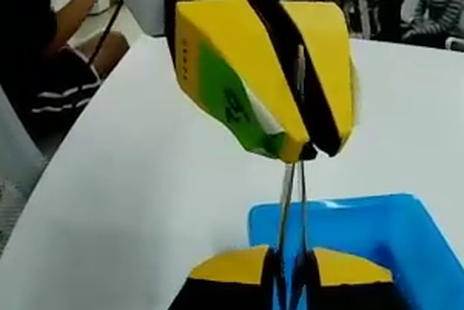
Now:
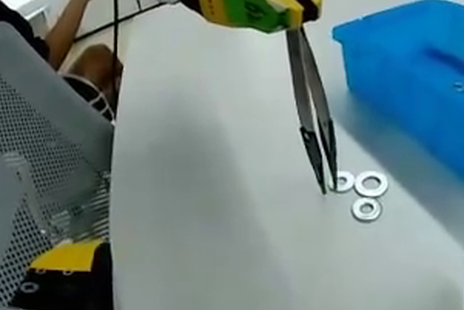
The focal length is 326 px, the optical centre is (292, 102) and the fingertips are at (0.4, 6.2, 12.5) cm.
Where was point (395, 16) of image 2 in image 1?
[351, 212]
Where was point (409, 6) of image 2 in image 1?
[376, 204]
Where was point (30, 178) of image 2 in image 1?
out of view
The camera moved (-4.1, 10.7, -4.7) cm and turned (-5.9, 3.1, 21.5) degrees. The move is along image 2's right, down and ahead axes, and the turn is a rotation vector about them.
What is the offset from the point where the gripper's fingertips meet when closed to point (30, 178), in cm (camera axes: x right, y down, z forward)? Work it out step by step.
Same point in image 1: out of view, so can't triangulate
Estimated depth ≈ 19.5 cm
Right of the camera ≈ -21.3 cm
Down from the camera ≈ 6.1 cm
From the fingertips = (right, down, depth) - fingertips = (-21.3, 6.1, 19.5) - (0.4, 6.2, 12.5) = (-21.7, -0.1, 7.0) cm
Between the fingers? no
